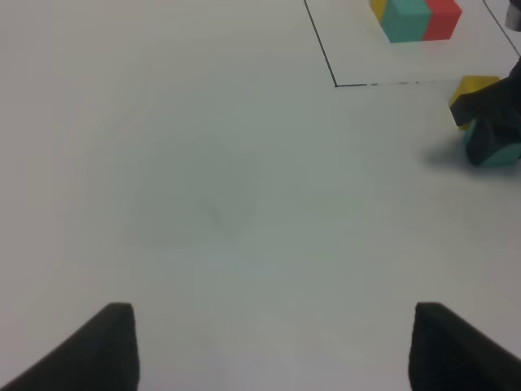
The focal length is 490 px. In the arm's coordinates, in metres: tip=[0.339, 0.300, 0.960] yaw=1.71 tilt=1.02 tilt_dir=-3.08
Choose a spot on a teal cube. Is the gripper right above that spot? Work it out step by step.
Teal cube: at (496, 150)
Where the gripper would land: below the image
Offset right in the image: about 0.228 m
Offset up in the image: about 0.237 m
Image right, in the arm's axes = (cos(yaw), sin(yaw)) = (cos(1.71), sin(1.71)) = (-0.139, 0.990)
Image up, in the arm's axes = (-sin(yaw), cos(yaw)) = (-0.990, -0.139)
Move = offset right * image right + offset up * image up = 0.228 * (-0.139, 0.990) + 0.237 * (-0.990, -0.139) = (-0.266, 0.193) m
New position = tip + move = (0.339, 0.300) + (-0.266, 0.193) = (0.073, 0.493) m
Distance to move = sqrt((-0.266)^2 + 0.193^2) = 0.329 m
Lined up (within 0.02 m)? 0.329 >= 0.02, so no
